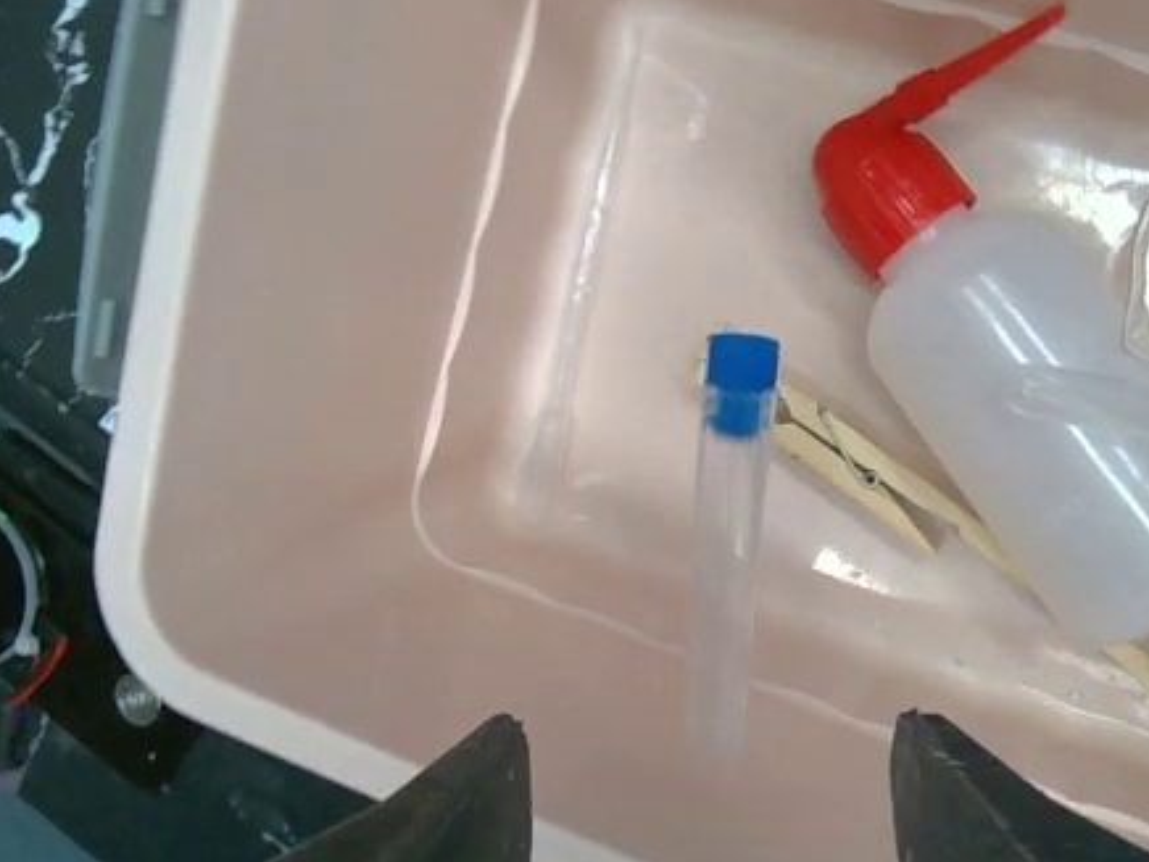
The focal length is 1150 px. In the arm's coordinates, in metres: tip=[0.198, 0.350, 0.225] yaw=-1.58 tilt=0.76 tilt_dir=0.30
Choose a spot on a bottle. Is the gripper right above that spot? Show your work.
Bottle: pixel (1126, 517)
Going straight down, the gripper lands at: (903, 540)
Gap right in the image ≈ 0.059 m
Gap up in the image ≈ 0.014 m
Image right, in the arm's axes = (cos(yaw), sin(yaw)) = (cos(-1.58), sin(-1.58)) = (-0.009, -1.000)
Image up, in the arm's axes = (-sin(yaw), cos(yaw)) = (1.000, -0.009)
Move = gap right × image right + gap up × image up = 0.059 × (-0.009, -1.000) + 0.014 × (1.000, -0.009) = (0.013, -0.059) m
New position = tip + move = (0.198, 0.350) + (0.013, -0.059) = (0.211, 0.291) m
Length of the move = √(0.013² + (-0.059)²) = 0.060 m
Lined up (within 0.02 m)? 0.060 ≥ 0.02, so no
